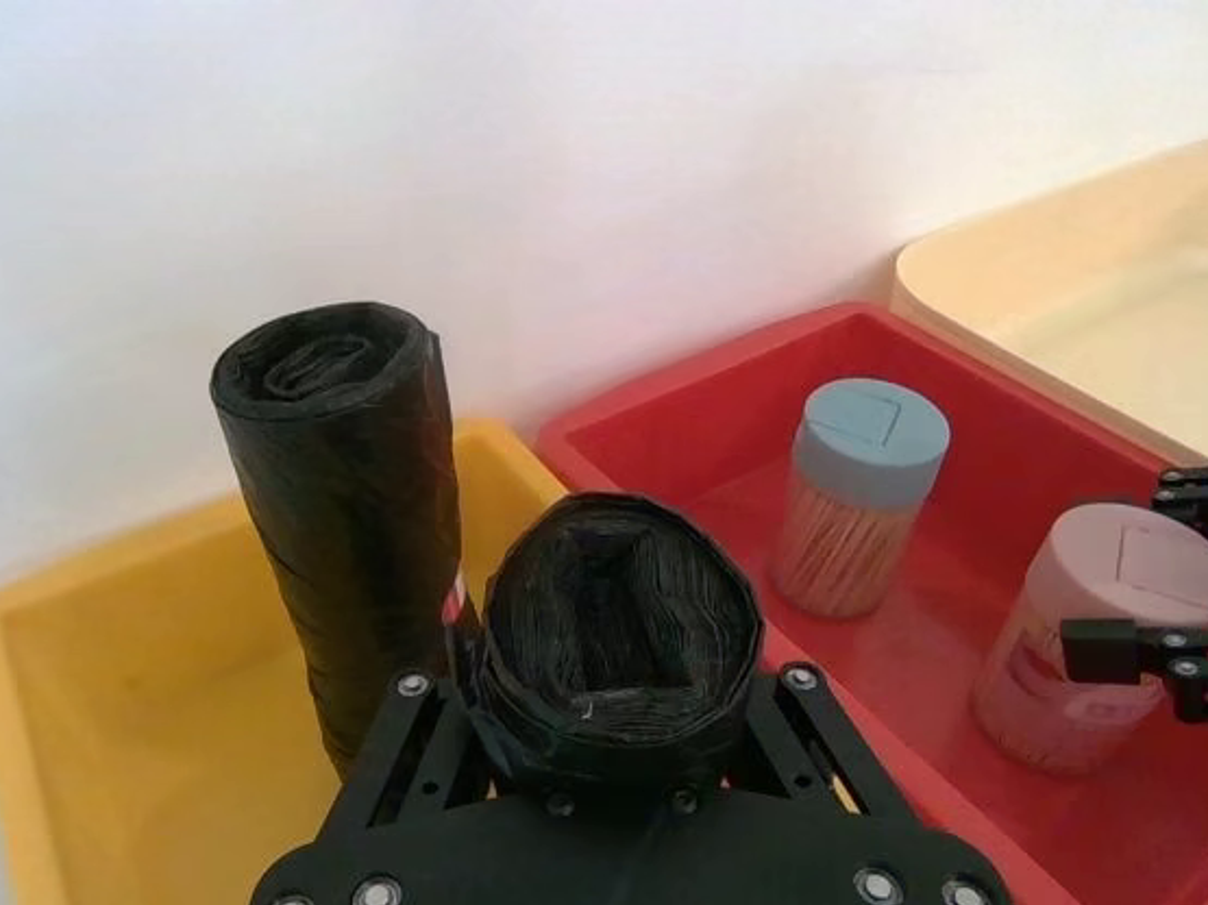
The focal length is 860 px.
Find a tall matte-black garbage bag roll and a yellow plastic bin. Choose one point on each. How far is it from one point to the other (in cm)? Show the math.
Tall matte-black garbage bag roll: pixel (329, 397), depth: about 17.4 cm
Yellow plastic bin: pixel (162, 766), depth: about 27.7 cm
Offset in the image plane: about 13.4 cm
Depth offset = 27.7 - 17.4 = 10.3 cm
Total distance = sqrt(offset in the image plane^2 + depth offset^2) = sqrt(13.4^2 + 10.3^2) = 16.9 cm
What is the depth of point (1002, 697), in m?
0.286
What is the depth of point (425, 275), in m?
0.273
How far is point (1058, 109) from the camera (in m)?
0.454
